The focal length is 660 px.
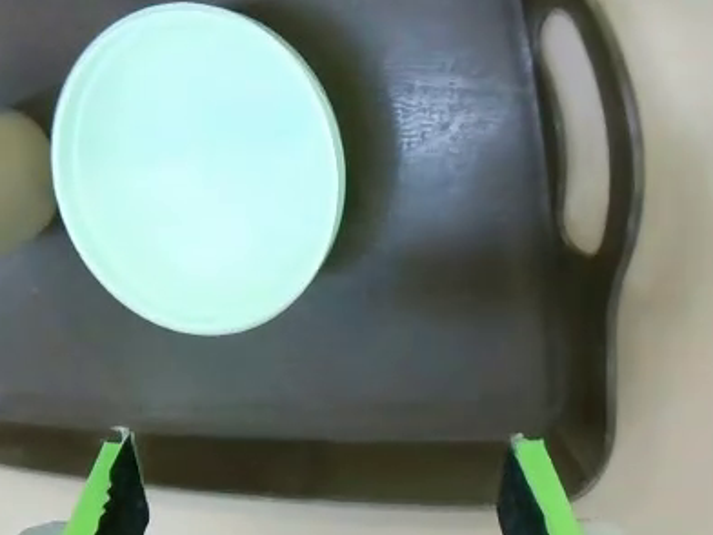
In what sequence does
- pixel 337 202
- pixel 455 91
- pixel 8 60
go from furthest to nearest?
pixel 8 60, pixel 455 91, pixel 337 202

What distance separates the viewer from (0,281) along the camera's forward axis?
13.17 inches

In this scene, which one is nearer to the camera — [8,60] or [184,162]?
[184,162]

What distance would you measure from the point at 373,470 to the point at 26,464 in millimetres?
213

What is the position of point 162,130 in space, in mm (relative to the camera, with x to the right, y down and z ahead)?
(-77, -55, 253)

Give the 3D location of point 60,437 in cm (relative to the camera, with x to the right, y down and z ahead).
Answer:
(-17.3, 10.1, 35.4)

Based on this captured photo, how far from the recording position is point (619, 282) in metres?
0.22

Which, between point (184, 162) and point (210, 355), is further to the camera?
point (210, 355)

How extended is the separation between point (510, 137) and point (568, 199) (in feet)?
0.10

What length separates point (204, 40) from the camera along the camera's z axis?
0.22m

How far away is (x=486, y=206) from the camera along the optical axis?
248 millimetres

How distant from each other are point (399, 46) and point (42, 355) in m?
0.26

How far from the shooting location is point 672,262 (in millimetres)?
238

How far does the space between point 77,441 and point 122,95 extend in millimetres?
216

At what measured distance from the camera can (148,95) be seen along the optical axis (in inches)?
9.39

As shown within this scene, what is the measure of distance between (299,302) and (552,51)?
146mm

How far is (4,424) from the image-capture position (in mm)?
373

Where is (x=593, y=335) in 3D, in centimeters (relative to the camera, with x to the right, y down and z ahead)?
(9.0, 2.6, 24.0)

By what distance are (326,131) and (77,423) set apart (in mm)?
253

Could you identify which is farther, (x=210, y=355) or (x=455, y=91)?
(x=210, y=355)

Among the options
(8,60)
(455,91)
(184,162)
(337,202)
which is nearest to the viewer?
(337,202)

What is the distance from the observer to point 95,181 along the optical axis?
23.8 centimetres

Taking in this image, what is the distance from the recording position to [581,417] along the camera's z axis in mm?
260
